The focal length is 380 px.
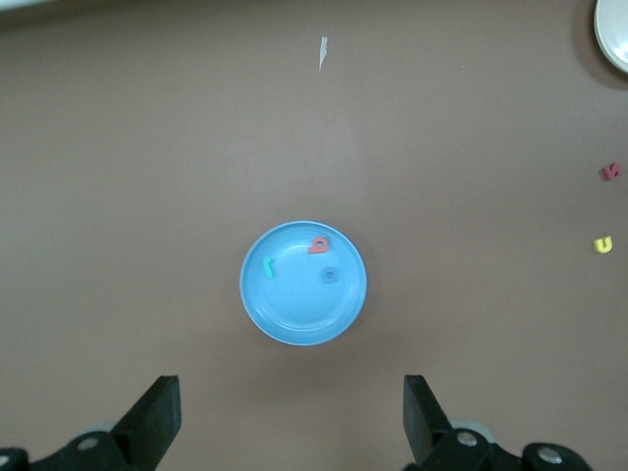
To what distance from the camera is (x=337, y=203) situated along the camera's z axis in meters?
0.617

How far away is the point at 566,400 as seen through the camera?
64.7 cm

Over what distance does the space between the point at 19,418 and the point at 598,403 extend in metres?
0.971

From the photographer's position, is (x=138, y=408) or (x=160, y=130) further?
(x=160, y=130)

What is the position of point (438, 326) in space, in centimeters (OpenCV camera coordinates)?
(20.2, 14.4, 63.3)

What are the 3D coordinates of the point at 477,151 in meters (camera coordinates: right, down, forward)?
(0.263, -0.145, 0.620)

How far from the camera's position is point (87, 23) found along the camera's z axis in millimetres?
586

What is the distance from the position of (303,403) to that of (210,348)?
7.08 inches

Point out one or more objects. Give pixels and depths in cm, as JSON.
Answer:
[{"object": "blue plate", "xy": [305, 309], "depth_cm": 62.0}]

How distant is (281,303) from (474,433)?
0.525m

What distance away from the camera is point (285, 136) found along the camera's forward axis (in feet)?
1.993

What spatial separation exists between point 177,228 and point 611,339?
754mm

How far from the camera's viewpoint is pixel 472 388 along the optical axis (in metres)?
0.640

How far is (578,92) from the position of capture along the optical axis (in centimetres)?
61.9

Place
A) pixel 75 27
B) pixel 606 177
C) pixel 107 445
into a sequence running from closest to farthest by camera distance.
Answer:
1. pixel 107 445
2. pixel 75 27
3. pixel 606 177

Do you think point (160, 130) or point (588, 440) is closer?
point (160, 130)

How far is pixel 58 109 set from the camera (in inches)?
23.33

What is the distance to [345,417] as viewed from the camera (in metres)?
0.636
